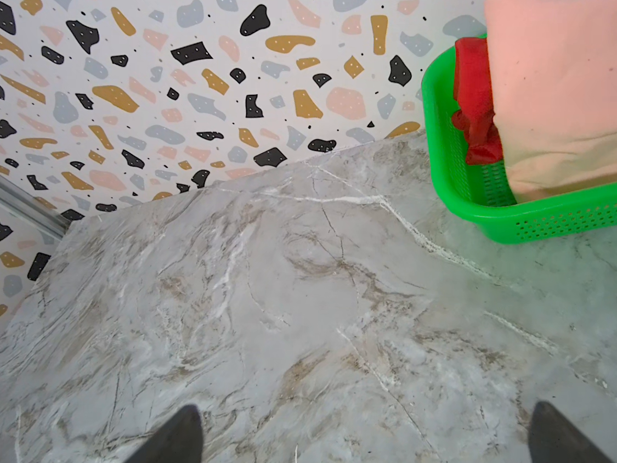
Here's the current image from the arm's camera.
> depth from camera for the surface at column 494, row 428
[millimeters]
291
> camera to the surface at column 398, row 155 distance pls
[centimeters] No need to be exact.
51
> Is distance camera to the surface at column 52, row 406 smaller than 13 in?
No.
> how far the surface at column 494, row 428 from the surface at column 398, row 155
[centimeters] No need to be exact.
34
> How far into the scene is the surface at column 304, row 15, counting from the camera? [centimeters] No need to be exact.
46
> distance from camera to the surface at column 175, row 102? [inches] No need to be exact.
24
